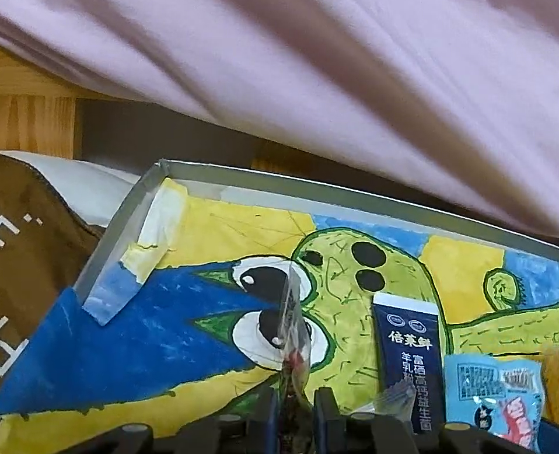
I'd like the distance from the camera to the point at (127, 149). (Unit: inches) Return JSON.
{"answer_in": 13.0}
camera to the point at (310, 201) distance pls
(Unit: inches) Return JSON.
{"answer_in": 12.4}
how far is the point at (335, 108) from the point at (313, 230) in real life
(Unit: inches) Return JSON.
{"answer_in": 3.4}
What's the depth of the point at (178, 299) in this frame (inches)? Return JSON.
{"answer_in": 9.8}
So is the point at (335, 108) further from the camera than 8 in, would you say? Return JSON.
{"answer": true}
